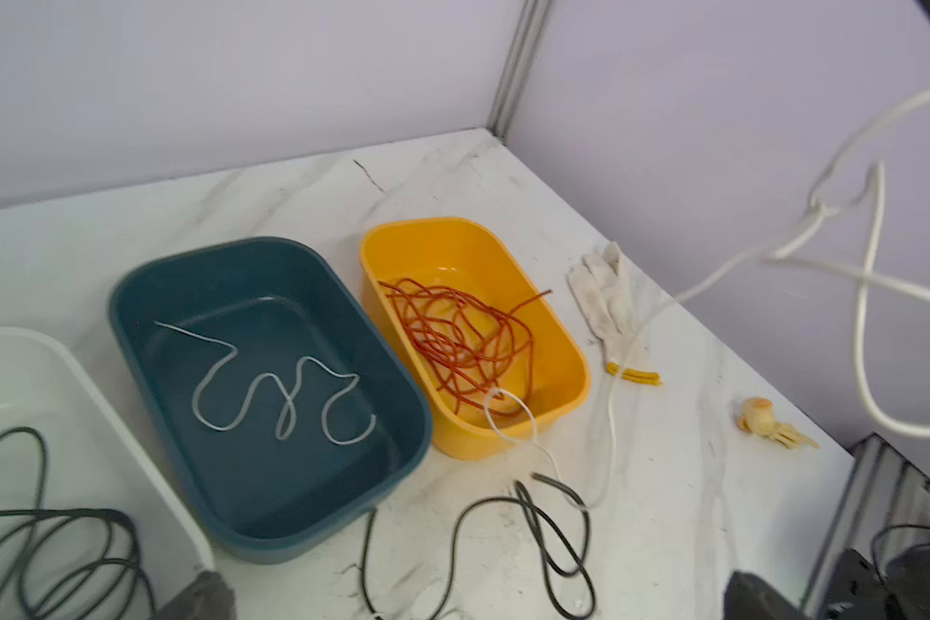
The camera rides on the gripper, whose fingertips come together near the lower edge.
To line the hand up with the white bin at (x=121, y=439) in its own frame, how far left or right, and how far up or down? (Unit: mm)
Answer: Aligning the claw with the white bin at (x=121, y=439) in the end effector's frame takes 215 mm to the left and 104 mm down.
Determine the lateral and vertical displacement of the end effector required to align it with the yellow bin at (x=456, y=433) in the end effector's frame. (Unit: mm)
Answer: It's 17 mm to the left and 159 mm down.
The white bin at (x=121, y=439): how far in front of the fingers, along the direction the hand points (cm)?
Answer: Looks like 17.6 cm.
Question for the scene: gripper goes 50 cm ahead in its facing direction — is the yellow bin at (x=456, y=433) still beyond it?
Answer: no
